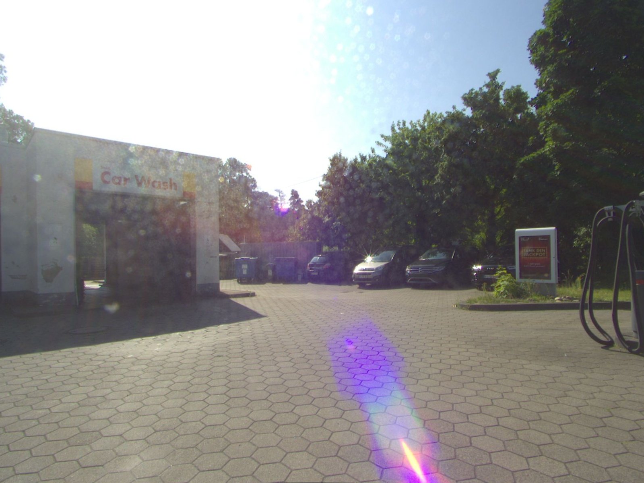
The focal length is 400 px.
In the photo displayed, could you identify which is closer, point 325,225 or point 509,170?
point 509,170

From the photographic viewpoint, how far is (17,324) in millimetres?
7738

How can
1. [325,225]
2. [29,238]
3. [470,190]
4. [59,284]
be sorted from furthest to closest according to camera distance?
[325,225], [470,190], [29,238], [59,284]

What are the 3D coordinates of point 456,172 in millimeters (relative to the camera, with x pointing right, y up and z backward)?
(5817, 2842, -17354)

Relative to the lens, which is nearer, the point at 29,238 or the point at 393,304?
the point at 393,304

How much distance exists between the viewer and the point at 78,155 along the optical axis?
1068cm

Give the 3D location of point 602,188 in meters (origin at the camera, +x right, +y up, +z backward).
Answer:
(9.03, 1.62, -13.03)

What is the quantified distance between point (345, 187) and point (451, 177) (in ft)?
25.6

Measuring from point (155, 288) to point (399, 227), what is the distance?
12.5 meters

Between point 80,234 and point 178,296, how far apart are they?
344 centimetres

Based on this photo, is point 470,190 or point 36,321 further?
point 470,190

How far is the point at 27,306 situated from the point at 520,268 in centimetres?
1272

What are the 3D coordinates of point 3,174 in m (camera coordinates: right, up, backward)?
(-9.15, 1.86, -11.12)

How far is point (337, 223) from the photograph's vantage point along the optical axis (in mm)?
23450

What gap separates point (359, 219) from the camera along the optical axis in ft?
74.4

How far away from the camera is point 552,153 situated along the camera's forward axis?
13.5 metres

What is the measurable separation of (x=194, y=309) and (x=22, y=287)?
229 inches

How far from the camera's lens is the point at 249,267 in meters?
21.7

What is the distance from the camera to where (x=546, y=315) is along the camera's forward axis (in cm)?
838

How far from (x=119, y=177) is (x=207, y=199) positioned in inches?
111

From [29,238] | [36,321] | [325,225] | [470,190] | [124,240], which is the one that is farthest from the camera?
[325,225]

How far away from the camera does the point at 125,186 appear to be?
1140 cm

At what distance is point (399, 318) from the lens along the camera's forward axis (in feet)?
26.6
